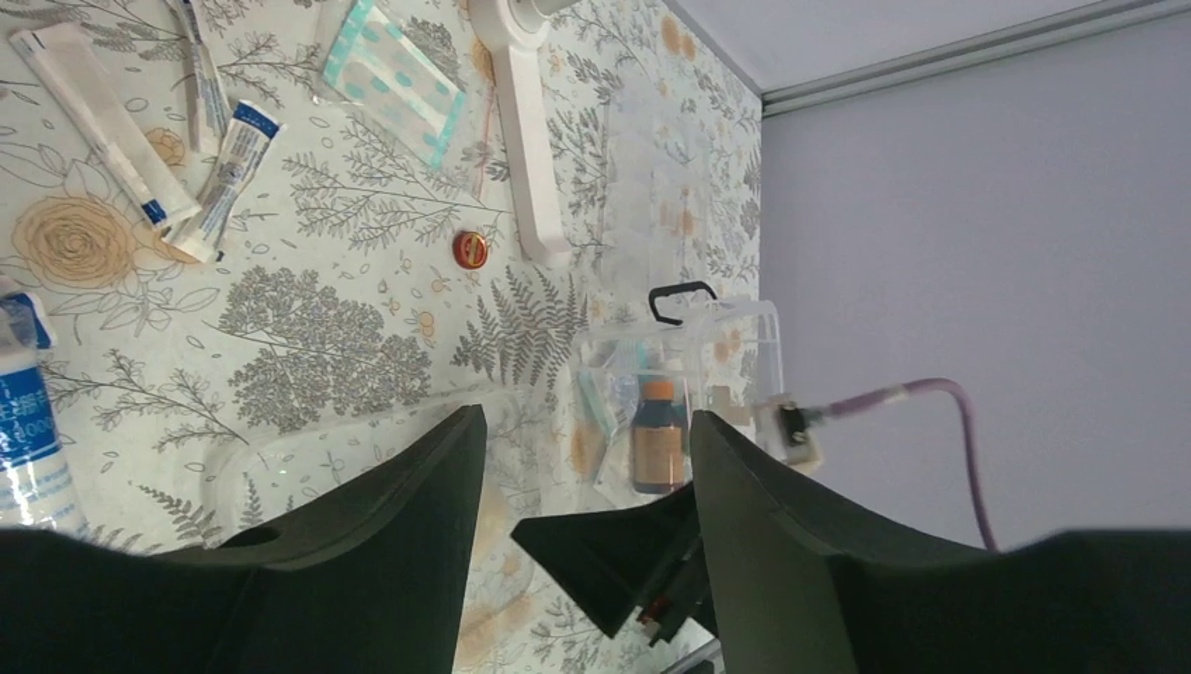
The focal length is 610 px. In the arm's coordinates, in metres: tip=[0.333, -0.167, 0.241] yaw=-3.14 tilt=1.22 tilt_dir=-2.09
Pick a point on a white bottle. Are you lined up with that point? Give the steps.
White bottle: pixel (38, 501)
Where the gripper would land if it went straight down: (203, 402)
Error right in the picture: about -0.063 m
Error up in the picture: about -0.034 m
Picture right, in the arm's axes = (cos(yaw), sin(yaw)) = (cos(-3.14), sin(-3.14)) = (-1.000, -0.002)
Picture up, in the arm's axes = (-sin(yaw), cos(yaw)) = (0.002, -1.000)
Move = error right * picture right + error up * picture up = -0.063 * (-1.000, -0.002) + (-0.034) * (0.002, -1.000) = (0.063, 0.034) m
Target = tip + move = (0.333, -0.167) + (0.063, 0.034) = (0.396, -0.133) m
Length of the move = sqrt(0.063^2 + 0.034^2) = 0.072 m
Lined up (within 0.02 m)? 0.072 >= 0.02, so no
